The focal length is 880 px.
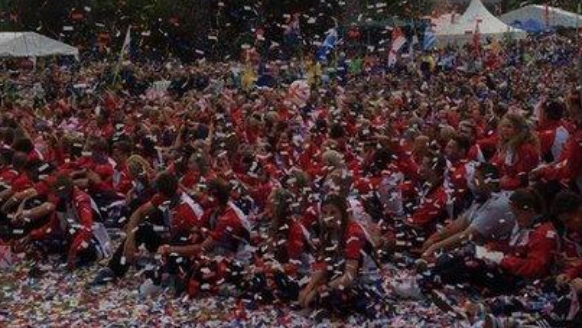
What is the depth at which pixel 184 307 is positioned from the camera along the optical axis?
8.27 metres

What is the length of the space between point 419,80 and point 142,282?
1449 cm

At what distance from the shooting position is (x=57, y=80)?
27.6 meters

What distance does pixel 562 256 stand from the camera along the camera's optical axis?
722 cm

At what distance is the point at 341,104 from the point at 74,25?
1566 inches

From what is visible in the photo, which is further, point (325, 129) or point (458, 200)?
point (325, 129)

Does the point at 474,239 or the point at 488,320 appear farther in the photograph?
the point at 474,239

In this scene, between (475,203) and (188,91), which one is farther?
(188,91)

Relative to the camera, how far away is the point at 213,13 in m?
50.9

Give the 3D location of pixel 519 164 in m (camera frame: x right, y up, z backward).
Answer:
(2.21, 0.00, -8.44)

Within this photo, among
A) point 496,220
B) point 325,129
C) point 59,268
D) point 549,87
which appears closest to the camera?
point 496,220

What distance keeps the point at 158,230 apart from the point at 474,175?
11.3ft

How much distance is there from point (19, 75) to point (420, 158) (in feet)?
83.8

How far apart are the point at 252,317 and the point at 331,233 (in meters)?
1.01

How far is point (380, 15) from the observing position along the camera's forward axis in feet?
174

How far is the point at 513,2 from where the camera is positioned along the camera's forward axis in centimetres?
7491

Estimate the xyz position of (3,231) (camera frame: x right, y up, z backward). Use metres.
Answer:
(-3.75, -0.88, -11.69)

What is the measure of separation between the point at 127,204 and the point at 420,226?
145 inches

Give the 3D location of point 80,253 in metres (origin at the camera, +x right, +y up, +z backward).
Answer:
(-2.40, -1.02, -10.19)

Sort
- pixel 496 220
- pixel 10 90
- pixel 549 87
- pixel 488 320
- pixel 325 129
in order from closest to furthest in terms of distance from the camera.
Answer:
pixel 488 320 → pixel 496 220 → pixel 325 129 → pixel 549 87 → pixel 10 90

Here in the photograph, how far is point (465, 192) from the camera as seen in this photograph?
9.12 meters

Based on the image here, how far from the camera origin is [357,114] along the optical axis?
1413 centimetres

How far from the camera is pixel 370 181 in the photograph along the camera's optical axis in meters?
10.0
